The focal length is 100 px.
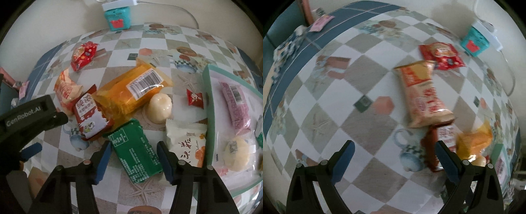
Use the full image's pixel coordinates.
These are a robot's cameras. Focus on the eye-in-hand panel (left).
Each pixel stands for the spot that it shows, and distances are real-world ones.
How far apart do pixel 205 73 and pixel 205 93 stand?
3.8 centimetres

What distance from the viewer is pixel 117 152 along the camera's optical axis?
11.3 centimetres

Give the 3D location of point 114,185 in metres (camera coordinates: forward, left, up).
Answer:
(0.121, 0.028, -0.102)

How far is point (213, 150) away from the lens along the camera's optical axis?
0.090m

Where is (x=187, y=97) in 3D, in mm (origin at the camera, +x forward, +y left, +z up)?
(131, -80, 26)

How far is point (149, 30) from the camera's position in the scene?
232mm

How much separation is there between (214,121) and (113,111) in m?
0.136

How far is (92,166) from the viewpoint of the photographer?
0.232 feet

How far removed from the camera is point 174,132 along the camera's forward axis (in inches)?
4.75

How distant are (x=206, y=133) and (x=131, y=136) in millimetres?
112

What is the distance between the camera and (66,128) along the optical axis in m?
0.161

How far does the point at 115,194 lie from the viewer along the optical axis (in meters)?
0.116

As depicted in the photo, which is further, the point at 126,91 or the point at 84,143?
the point at 84,143

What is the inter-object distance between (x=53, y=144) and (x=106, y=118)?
5.63 inches

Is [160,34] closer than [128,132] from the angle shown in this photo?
No

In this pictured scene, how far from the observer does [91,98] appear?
144mm

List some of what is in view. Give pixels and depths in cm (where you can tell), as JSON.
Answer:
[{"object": "tray", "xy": [209, 105], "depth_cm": 12.6}, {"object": "green pack", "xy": [136, 151], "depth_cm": 11.0}, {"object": "pink pack", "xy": [236, 105]}, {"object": "round cake", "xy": [235, 153]}, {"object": "white pack", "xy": [187, 141], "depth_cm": 11.2}]
